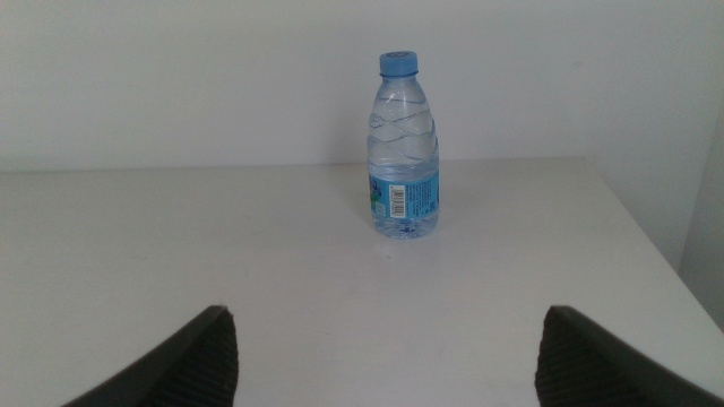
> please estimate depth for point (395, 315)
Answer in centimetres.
39.1
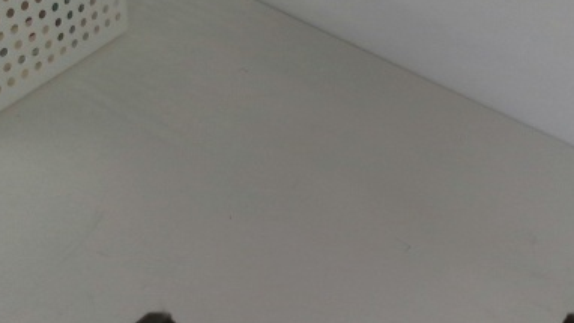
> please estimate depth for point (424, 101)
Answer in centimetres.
69.3
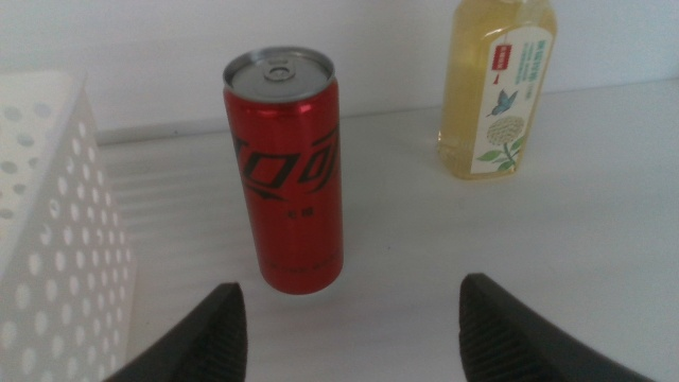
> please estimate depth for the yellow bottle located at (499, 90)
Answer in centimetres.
32.9
